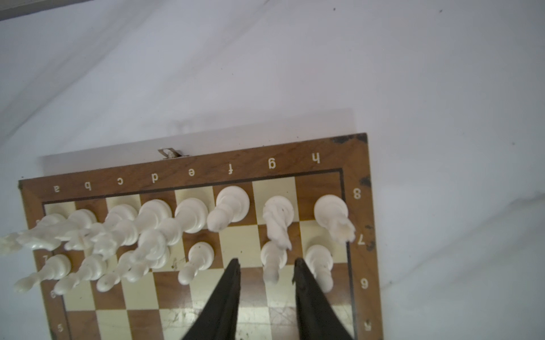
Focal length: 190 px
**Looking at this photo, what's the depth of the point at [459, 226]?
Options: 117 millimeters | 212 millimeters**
117 millimeters

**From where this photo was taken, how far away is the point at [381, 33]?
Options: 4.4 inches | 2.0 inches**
4.4 inches

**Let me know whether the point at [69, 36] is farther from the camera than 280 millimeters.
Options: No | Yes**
No

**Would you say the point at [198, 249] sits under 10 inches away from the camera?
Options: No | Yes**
Yes

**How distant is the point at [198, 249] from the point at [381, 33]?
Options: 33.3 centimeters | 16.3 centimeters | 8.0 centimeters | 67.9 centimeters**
16.3 centimeters

